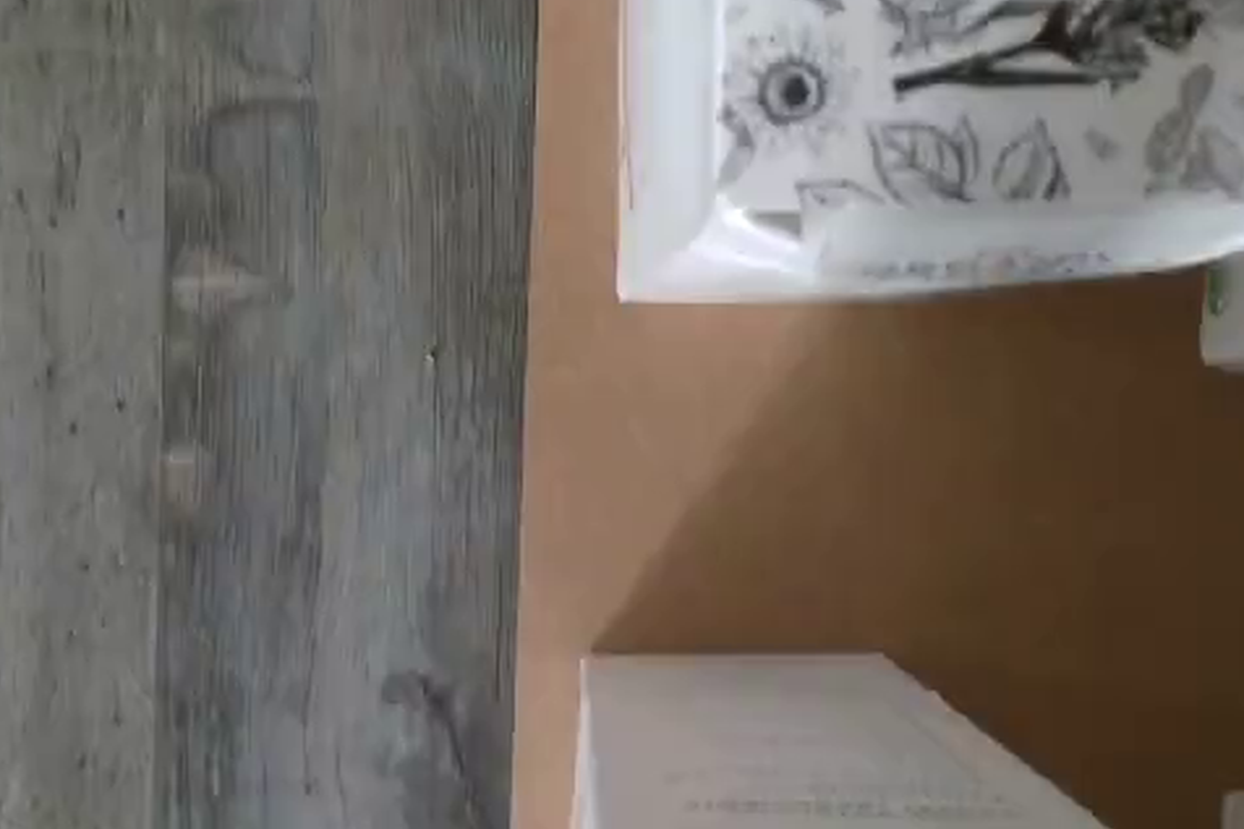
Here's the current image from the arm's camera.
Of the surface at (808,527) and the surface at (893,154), the surface at (808,527) is lower.
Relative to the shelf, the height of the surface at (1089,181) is 18.7 cm.
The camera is 33.9 cm above the shelf.
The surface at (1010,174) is 18.6 cm above the shelf.
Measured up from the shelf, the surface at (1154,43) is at 18.7 cm.
